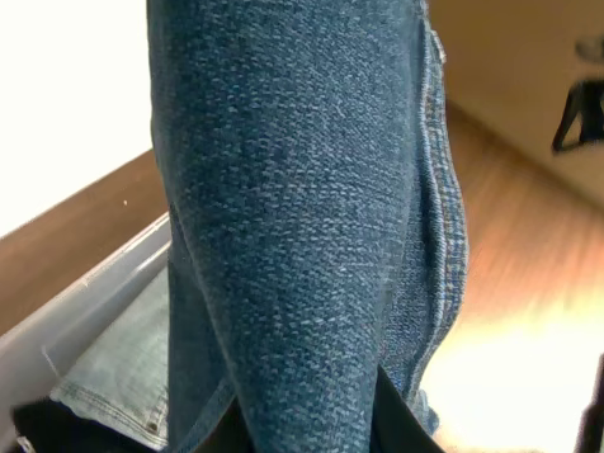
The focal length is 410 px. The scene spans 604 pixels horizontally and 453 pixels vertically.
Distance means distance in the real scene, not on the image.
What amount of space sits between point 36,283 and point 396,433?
53.5cm

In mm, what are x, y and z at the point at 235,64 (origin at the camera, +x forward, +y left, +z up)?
(73, 12, 29)

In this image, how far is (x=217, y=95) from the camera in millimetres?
73

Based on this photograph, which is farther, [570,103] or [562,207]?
[562,207]

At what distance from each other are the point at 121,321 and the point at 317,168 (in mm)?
366

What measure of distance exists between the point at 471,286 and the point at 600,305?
255 mm

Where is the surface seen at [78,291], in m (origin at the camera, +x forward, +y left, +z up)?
(0.358, 0.191, -0.055)

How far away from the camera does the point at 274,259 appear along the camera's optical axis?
7.0 centimetres

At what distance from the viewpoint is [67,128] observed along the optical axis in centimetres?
48.9

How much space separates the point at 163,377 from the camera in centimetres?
35.7

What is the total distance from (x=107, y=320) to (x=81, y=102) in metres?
0.255

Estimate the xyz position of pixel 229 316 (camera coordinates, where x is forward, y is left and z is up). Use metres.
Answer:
(0.072, 0.012, -0.016)

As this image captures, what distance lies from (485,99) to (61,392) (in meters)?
0.909

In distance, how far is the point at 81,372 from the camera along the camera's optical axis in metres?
0.354

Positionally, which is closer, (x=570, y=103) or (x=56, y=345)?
(x=56, y=345)

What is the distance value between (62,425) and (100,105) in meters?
0.351

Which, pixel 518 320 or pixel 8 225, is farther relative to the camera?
pixel 518 320

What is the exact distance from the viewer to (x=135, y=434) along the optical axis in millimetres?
340

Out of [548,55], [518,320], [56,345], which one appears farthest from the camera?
[548,55]

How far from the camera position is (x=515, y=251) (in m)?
0.704

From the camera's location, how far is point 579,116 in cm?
41.1

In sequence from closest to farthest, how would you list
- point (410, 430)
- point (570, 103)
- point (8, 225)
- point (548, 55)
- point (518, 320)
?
point (410, 430) < point (570, 103) < point (8, 225) < point (518, 320) < point (548, 55)

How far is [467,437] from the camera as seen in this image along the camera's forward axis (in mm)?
501
